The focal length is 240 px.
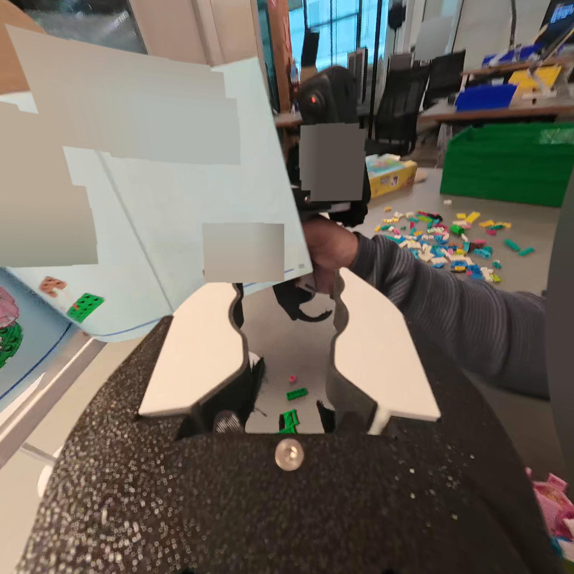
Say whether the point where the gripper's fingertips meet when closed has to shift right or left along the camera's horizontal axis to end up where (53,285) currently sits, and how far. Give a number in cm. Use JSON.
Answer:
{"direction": "left", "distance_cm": 13.9}

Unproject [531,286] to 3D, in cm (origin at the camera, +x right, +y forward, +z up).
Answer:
(38.0, 37.5, 0.1)

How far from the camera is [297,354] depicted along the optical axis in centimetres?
33.4

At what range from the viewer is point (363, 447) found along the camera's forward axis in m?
0.05

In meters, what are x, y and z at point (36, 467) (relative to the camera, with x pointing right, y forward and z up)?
(-0.276, 0.265, -0.199)

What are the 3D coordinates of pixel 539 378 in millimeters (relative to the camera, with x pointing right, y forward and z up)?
(249, 237, -90)

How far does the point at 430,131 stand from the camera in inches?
164.99

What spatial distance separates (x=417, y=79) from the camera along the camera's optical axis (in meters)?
2.07

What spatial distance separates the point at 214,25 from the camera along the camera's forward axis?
346.0 centimetres

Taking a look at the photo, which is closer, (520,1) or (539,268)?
(539,268)

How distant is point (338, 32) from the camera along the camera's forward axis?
438.7 centimetres

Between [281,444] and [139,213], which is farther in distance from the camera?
[139,213]

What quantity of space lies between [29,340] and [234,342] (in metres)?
0.15

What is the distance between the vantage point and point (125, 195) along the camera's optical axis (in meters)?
0.13

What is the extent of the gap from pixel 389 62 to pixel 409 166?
94.23 inches

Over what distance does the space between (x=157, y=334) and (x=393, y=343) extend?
80 millimetres

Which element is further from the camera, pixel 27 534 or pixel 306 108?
pixel 27 534

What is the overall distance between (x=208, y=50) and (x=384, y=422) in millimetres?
5013

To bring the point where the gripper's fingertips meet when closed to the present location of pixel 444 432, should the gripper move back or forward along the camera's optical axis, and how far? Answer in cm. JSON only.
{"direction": "back", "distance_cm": 8.7}

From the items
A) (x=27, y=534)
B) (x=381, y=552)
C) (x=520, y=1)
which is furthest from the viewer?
(x=520, y=1)

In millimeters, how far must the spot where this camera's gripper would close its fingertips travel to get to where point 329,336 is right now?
232

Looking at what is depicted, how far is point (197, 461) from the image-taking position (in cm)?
4.8

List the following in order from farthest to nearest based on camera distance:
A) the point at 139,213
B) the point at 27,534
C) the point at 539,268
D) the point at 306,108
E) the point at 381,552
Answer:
the point at 539,268
the point at 27,534
the point at 306,108
the point at 139,213
the point at 381,552

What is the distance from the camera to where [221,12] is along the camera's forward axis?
11.519 ft

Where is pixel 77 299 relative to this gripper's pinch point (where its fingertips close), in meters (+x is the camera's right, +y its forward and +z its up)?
(-0.128, 0.003, -0.017)

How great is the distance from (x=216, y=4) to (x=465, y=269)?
515.3cm

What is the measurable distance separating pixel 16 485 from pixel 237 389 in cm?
37.4
